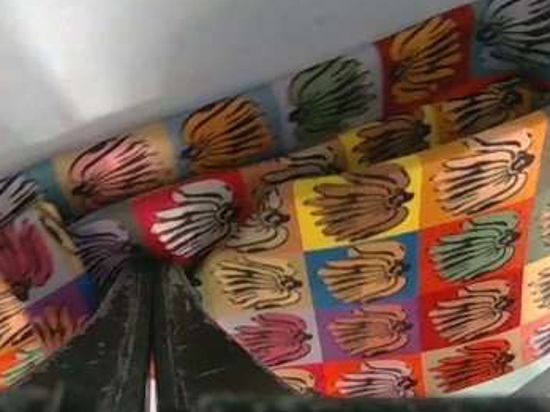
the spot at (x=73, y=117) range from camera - 12 centimeters
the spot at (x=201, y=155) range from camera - 13 centimeters
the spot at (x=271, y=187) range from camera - 13 centimeters
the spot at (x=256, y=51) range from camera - 13 centimeters
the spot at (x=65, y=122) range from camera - 12 centimeters
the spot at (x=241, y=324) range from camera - 14 centimeters
